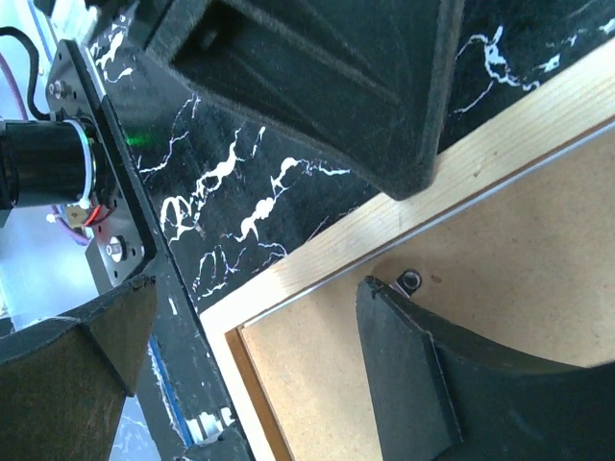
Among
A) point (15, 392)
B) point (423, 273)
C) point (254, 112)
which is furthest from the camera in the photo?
point (423, 273)

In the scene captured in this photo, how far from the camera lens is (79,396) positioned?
0.282 feet

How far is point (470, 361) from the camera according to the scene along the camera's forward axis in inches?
2.85

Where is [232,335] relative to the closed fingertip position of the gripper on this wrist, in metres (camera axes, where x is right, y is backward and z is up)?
(-0.018, -0.057, -0.033)

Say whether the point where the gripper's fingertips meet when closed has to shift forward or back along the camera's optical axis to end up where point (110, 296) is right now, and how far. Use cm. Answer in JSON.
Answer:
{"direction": "back", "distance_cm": 3.6}

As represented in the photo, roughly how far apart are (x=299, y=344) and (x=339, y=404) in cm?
3.0

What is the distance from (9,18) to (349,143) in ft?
1.605

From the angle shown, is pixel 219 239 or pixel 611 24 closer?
pixel 611 24

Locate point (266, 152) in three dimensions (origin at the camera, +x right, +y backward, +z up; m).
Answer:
(-0.019, -0.195, 0.037)

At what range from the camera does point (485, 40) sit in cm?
12.9

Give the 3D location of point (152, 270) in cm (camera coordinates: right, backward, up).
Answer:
(-11.2, -29.2, -2.9)

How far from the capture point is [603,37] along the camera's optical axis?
0.364ft

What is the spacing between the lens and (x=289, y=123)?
0.103 metres

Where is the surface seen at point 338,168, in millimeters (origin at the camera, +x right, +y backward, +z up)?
(12, -169, 25)

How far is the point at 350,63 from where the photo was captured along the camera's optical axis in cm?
9.2

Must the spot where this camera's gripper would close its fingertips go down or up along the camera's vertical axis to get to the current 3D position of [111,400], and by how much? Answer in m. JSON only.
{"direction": "down", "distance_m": 0.025}

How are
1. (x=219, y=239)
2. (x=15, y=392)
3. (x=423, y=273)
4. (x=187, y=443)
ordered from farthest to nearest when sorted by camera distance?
1. (x=187, y=443)
2. (x=219, y=239)
3. (x=423, y=273)
4. (x=15, y=392)

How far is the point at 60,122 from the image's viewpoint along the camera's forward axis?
0.291 meters

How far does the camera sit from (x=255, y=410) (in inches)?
7.71

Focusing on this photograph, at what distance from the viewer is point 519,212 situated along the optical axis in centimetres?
12.0

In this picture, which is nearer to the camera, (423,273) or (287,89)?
(287,89)

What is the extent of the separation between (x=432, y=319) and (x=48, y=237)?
1.472 feet

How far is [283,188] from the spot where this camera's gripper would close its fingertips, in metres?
0.058

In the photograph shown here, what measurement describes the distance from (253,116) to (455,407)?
0.074 metres

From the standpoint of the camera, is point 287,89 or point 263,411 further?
point 263,411

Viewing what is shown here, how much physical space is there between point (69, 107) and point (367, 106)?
12.31 inches

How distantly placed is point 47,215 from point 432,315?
17.29 inches
